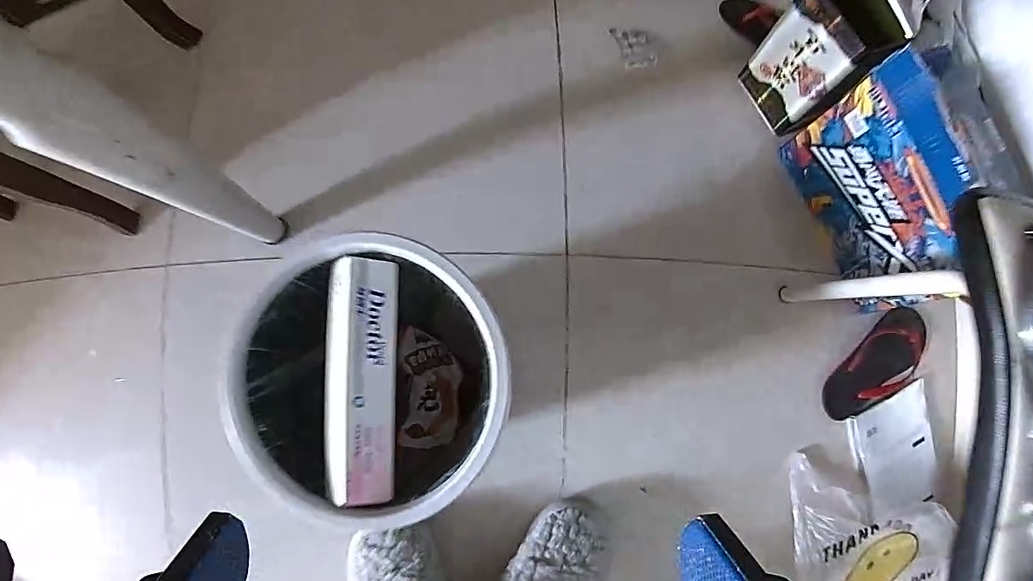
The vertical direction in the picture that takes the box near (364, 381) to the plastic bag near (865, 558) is down.
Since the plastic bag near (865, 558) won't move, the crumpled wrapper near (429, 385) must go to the right in the image to meet it.
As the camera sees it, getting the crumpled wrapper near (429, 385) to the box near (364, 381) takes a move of 4 cm left, 1 cm up and 20 cm back.
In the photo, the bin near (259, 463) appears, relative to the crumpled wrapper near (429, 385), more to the left.
